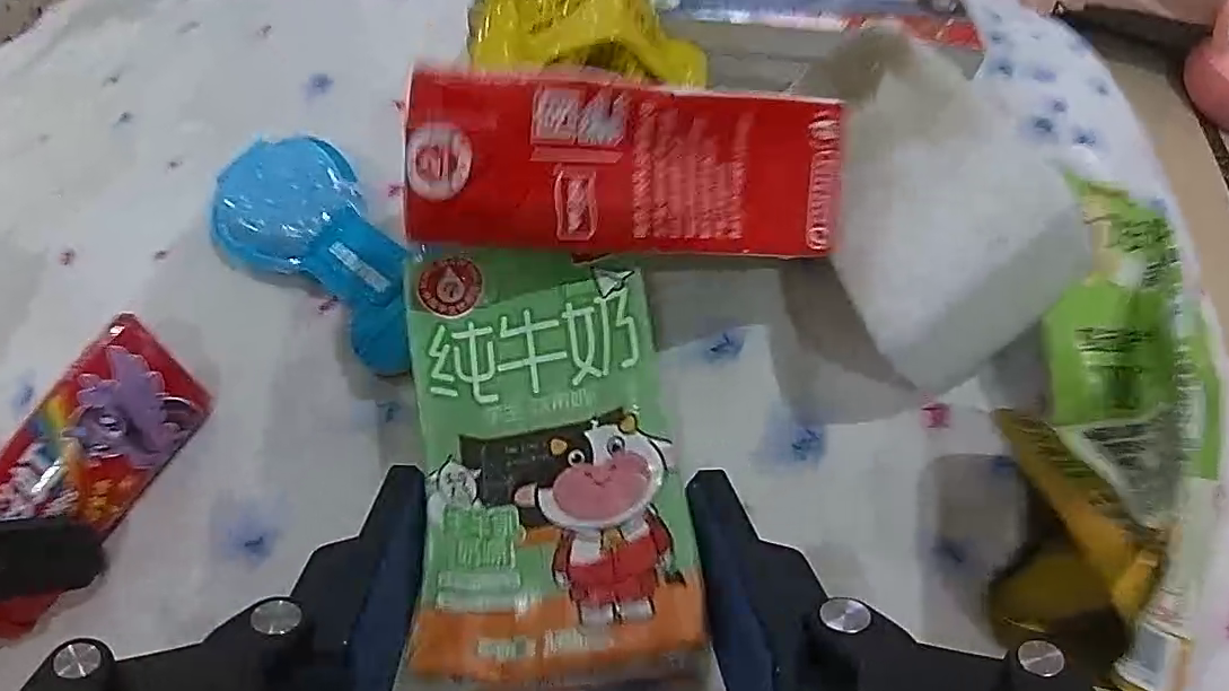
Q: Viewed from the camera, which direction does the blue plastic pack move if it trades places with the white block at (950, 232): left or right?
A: Right
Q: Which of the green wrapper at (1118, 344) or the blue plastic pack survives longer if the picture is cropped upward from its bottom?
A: The blue plastic pack
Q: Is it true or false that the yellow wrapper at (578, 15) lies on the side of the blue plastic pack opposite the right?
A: False
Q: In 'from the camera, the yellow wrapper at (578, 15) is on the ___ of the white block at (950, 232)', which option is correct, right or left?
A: Left
